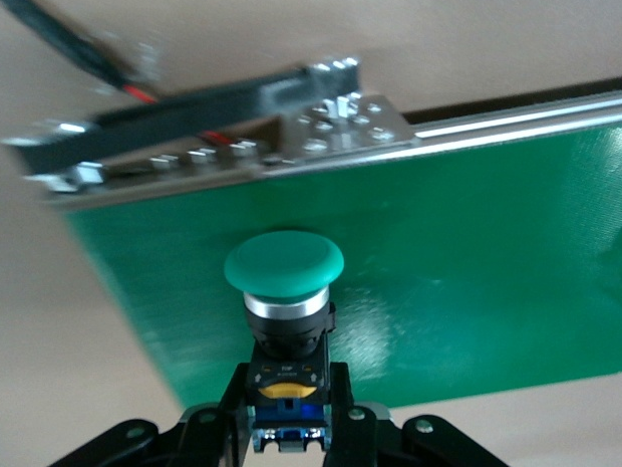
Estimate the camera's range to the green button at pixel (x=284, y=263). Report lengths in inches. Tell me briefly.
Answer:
Close to 5.0 inches.
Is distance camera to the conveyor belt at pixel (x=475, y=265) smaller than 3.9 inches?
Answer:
no
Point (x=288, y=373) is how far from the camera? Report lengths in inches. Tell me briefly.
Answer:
Looks like 5.0 inches.
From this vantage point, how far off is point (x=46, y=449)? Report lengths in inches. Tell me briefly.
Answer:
13.2 inches from the camera.
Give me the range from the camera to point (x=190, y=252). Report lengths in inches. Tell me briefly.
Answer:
Looks like 6.0 inches.
